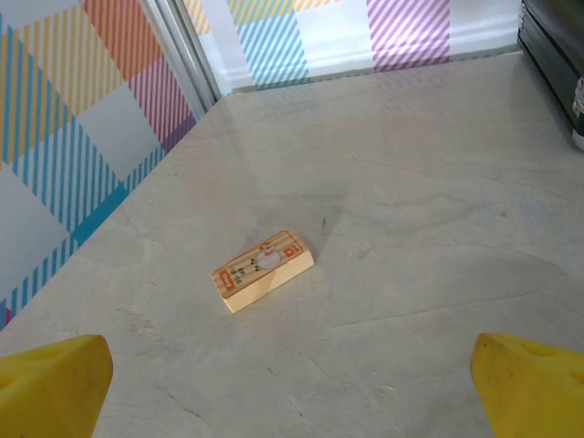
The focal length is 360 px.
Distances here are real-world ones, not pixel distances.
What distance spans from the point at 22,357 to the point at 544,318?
0.198 m

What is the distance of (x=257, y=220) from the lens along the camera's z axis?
0.914 ft

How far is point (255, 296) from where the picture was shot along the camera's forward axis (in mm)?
217

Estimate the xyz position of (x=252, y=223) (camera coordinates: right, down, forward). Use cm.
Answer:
(-2.7, 0.2, 27.9)

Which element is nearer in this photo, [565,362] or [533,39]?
[565,362]

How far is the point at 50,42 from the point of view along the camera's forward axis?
0.354 m

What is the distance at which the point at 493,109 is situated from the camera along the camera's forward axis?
11.84 inches

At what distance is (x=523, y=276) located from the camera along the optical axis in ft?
0.597

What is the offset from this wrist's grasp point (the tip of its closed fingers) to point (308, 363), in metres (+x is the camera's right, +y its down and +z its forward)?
(0.010, 0.037, 0.087)

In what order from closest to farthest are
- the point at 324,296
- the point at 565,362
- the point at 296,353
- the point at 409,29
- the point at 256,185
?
the point at 565,362, the point at 296,353, the point at 324,296, the point at 256,185, the point at 409,29

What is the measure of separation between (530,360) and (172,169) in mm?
370

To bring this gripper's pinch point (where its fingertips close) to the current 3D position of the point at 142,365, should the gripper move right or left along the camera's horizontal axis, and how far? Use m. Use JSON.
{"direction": "left", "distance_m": 0.085}

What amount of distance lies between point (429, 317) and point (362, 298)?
0.036m

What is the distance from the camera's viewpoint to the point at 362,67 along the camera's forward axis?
1.509 ft

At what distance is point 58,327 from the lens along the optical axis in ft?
0.828

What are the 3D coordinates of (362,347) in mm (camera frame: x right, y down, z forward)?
(38, 64, 179)

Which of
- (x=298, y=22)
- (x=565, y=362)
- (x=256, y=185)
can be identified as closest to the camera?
(x=565, y=362)

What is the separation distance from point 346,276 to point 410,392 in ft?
0.242

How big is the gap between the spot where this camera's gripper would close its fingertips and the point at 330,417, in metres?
0.086

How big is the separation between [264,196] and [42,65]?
0.855 feet

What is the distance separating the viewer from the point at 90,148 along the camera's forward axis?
396mm

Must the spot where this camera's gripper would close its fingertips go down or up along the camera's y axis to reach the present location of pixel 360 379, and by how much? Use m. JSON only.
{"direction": "down", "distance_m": 0.039}

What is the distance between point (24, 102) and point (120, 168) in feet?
0.395

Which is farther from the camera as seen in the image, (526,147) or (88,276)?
(88,276)

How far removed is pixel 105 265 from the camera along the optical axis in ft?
0.958

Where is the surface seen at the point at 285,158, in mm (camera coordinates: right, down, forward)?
(-2, -58, 339)
